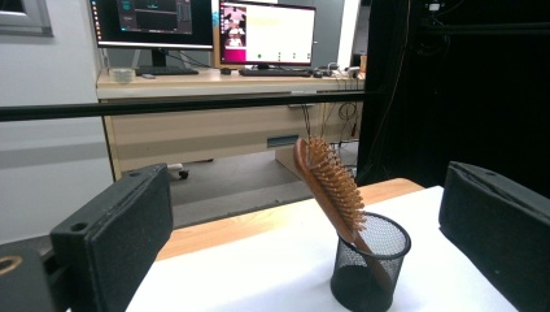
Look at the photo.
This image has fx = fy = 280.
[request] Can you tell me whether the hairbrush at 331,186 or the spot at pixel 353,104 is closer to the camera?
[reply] The hairbrush at 331,186
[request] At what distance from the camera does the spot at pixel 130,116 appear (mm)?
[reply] About 1281 millimetres
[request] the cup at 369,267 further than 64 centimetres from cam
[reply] No
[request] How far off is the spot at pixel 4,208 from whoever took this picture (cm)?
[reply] About 116.6 centimetres
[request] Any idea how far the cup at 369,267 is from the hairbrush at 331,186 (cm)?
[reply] About 11.3 centimetres
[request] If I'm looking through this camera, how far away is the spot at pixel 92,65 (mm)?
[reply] About 1143 millimetres
